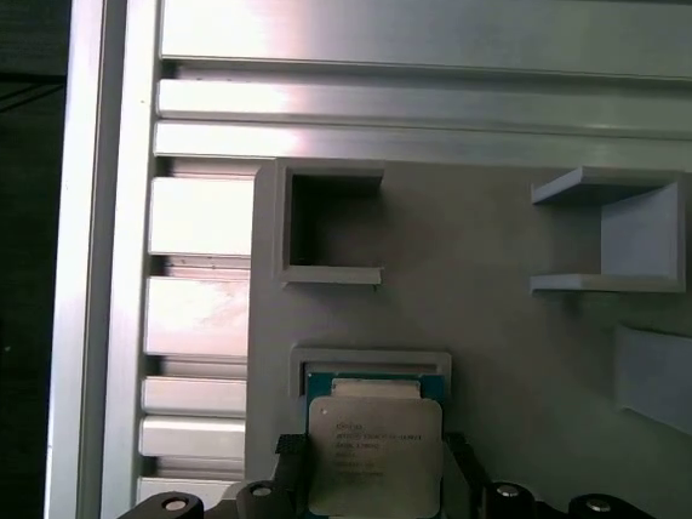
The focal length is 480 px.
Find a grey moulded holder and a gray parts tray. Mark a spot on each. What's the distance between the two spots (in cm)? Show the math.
Grey moulded holder: at (640, 201), depth ≈ 16.1 cm
Gray parts tray: at (675, 380), depth ≈ 15.4 cm
Offset in the image plane ≈ 5.9 cm
Depth offset = 16.1 − 15.4 = 0.7 cm
Total distance = √(offset in the image plane² + depth offset²) = √(5.9² + 0.7²) = 5.9 cm
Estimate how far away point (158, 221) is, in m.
0.192
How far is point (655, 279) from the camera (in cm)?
14.6
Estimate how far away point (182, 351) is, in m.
0.191
